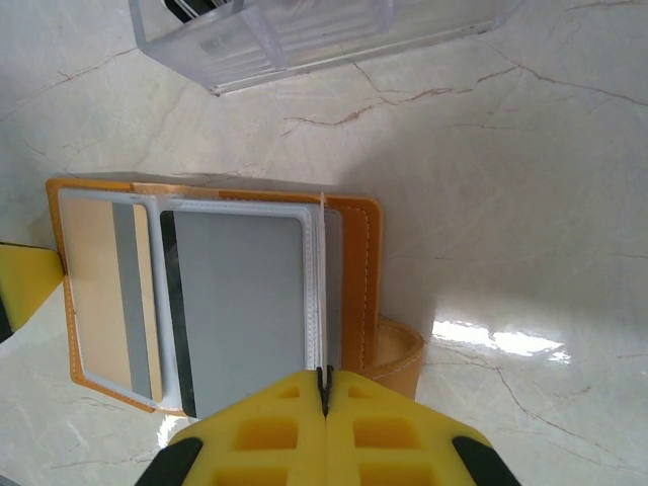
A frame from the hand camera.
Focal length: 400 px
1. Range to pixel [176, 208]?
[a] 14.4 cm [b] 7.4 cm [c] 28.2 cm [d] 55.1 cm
a
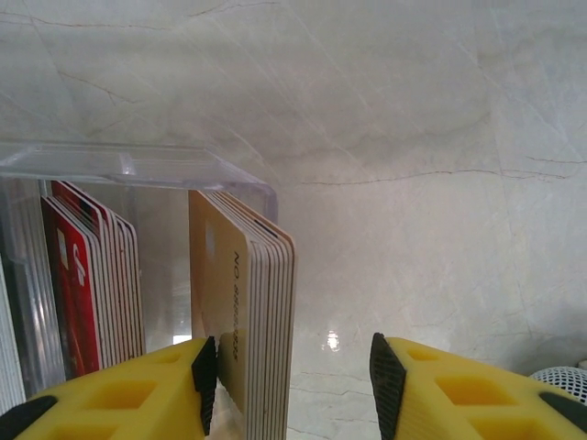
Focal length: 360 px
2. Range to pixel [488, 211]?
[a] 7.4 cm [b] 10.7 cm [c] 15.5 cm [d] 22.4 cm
c
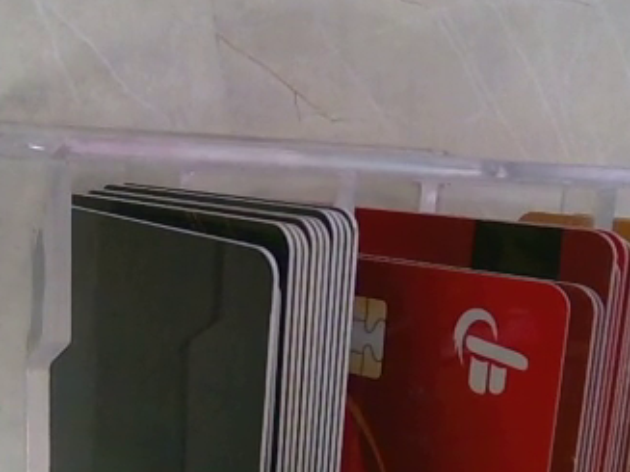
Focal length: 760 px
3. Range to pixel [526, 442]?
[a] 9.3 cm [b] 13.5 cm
a
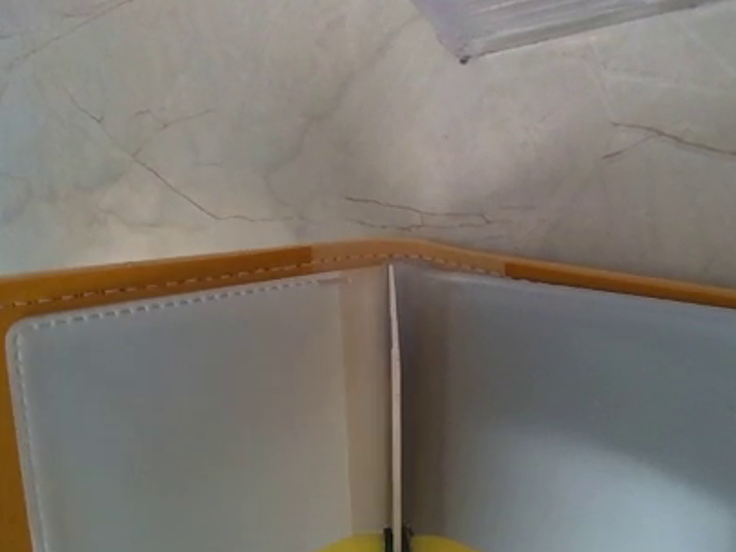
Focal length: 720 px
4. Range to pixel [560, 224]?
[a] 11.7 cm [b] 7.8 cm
a
